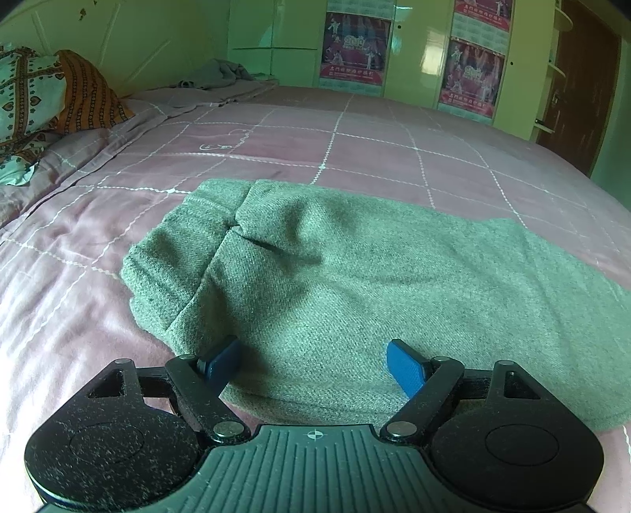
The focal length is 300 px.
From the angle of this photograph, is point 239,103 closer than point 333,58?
Yes

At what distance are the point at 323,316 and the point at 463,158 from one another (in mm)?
506

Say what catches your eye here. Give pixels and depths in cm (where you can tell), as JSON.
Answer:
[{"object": "pink bedspread", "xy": [355, 146], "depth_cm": 46.2}, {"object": "brown door", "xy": [580, 83]}, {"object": "crumpled grey cloth", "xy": [221, 73], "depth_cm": 96.8}]

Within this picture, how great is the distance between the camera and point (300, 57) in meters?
1.583

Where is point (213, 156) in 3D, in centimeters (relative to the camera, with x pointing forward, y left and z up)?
(39.9, 15.7, 16.7)

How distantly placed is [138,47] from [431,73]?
169.5 cm

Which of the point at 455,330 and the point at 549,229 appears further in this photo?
the point at 549,229

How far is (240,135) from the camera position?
47.7cm

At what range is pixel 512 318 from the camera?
17.8cm

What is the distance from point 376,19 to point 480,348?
2030 mm

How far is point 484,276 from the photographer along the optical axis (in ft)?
0.687

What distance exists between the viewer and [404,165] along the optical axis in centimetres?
42.4

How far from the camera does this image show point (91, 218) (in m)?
0.252

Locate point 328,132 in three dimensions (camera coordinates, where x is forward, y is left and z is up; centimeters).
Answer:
(51.2, -2.2, 25.5)

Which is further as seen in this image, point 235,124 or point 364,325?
point 235,124

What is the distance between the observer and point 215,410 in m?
0.065

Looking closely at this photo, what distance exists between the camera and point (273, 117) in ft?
1.884

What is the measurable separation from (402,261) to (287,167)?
0.241 meters
